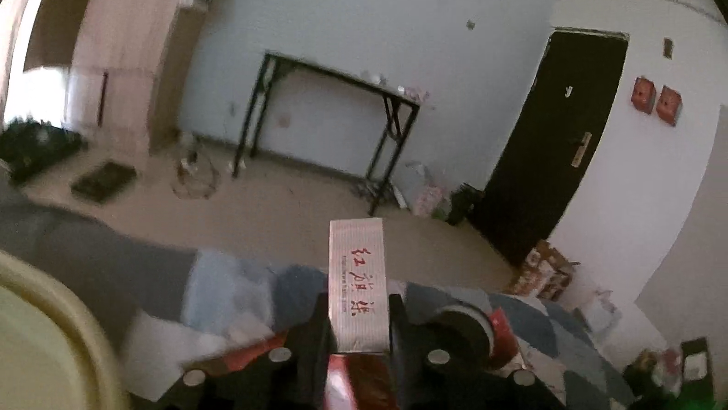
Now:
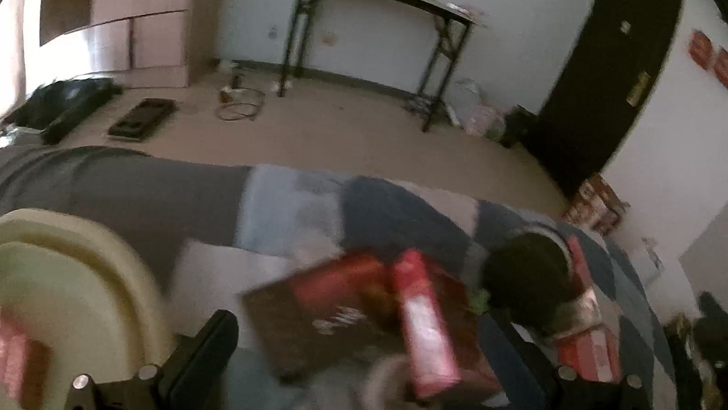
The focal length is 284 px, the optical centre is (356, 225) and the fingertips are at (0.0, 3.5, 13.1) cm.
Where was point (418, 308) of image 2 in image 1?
[335, 380]
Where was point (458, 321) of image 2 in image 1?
[373, 393]
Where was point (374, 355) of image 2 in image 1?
out of view
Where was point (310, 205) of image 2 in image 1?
[247, 290]
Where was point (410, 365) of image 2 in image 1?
out of view
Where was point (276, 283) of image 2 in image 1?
[213, 358]
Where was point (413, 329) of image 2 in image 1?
[330, 398]
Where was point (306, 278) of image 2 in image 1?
[238, 356]
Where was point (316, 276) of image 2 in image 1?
[247, 355]
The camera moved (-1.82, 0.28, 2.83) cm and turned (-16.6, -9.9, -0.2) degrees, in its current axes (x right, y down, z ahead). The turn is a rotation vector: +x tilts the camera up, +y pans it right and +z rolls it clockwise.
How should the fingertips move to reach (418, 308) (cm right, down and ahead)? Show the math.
In image 1: (335, 380)
Lens distortion: too large to triangulate
Depth ≈ 14.6 cm
Right of the camera ≈ 3.4 cm
Down from the camera ≈ 4.5 cm
From the fingertips = (right, down, depth) - fingertips = (3.4, 4.5, 14.6) - (0.0, 3.5, 13.1) = (3.4, 1.0, 1.5) cm
Between the fingers? maybe
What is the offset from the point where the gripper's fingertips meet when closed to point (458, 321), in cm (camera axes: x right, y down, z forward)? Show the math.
In image 1: (373, 393)
Lens distortion: too large to triangulate
Depth ≈ 14.4 cm
Right of the camera ≈ 5.7 cm
Down from the camera ≈ 5.3 cm
From the fingertips = (right, down, depth) - fingertips = (5.7, 5.3, 14.4) - (0.0, 3.5, 13.1) = (5.7, 1.8, 1.3) cm
Between the fingers? no
